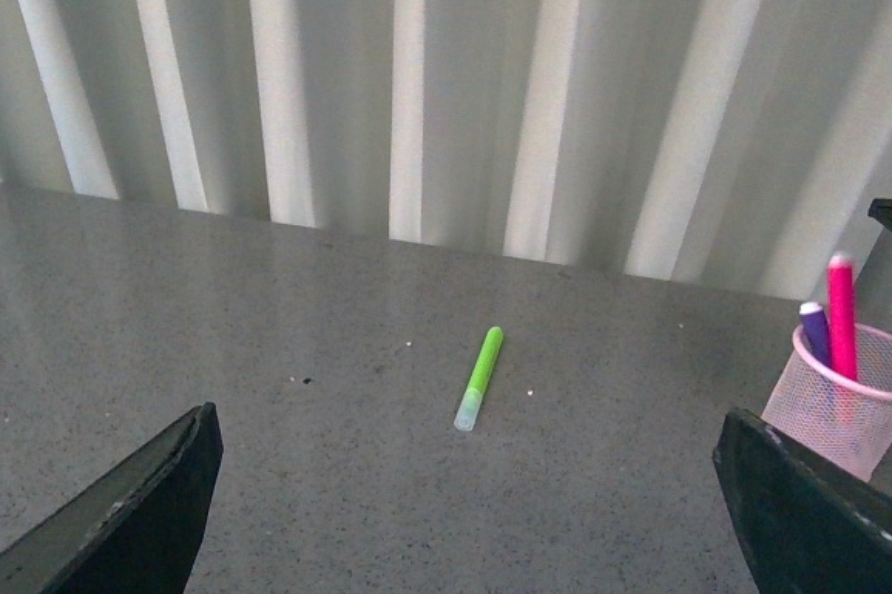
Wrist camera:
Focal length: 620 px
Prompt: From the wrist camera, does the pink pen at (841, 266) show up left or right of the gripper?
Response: right

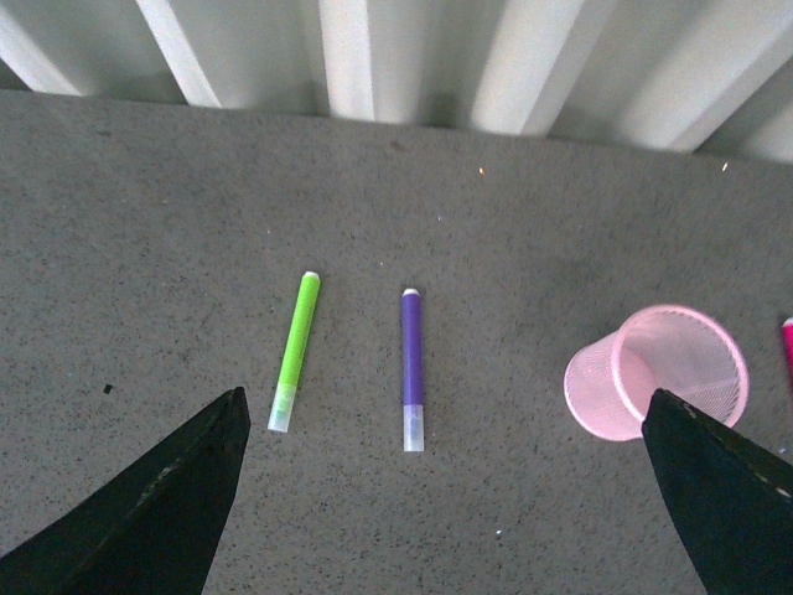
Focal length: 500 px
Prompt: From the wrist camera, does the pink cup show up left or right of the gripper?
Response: right

